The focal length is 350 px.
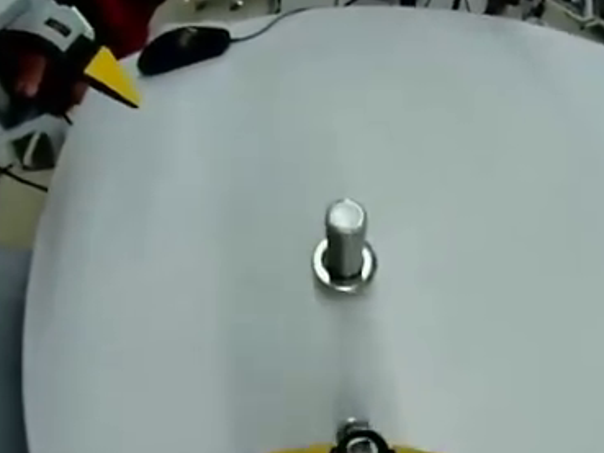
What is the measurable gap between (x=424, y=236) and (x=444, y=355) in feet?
0.256

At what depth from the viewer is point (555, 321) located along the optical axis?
176 mm

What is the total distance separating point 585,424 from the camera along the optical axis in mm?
138

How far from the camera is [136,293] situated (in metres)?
0.218

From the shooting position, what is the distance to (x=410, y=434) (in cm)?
15.6

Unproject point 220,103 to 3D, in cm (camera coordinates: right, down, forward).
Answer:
(-7.6, -11.5, 30.1)

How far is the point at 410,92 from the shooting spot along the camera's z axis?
0.944ft

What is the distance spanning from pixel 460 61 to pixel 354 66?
0.376ft

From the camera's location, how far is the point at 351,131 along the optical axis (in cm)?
26.6

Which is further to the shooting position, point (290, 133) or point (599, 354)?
point (290, 133)

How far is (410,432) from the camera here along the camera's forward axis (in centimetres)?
15.7

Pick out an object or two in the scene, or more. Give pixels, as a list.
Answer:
- small silver ring (357,445)

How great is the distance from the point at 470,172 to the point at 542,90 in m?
0.178

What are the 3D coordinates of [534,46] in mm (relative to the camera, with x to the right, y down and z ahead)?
(282, -257, 336)

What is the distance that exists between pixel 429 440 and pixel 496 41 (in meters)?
0.431

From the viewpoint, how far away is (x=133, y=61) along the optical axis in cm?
38.0

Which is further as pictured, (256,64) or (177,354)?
(256,64)

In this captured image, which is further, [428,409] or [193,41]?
[193,41]
